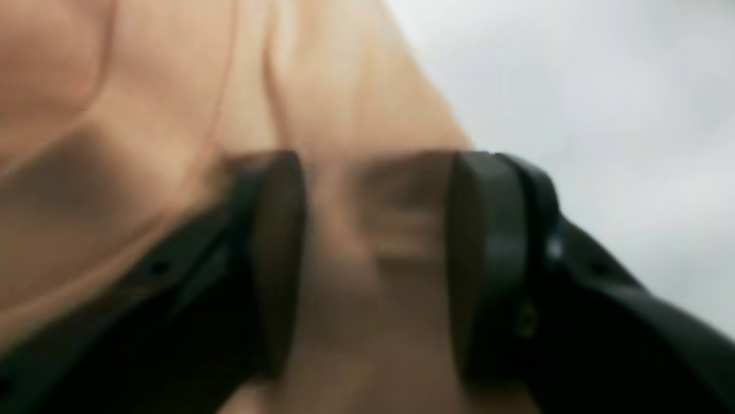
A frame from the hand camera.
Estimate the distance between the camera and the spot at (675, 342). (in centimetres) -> around 6.2 centimetres
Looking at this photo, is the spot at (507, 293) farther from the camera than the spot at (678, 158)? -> no
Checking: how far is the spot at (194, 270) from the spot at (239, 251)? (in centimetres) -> around 0.8 centimetres
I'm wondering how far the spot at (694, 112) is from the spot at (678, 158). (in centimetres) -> around 1.4 centimetres
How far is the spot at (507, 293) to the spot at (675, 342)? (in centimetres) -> around 2.7 centimetres
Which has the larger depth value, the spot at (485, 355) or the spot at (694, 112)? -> the spot at (694, 112)
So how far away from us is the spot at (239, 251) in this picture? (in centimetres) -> around 8.6 centimetres
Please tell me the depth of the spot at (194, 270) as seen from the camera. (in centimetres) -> around 8.2 centimetres
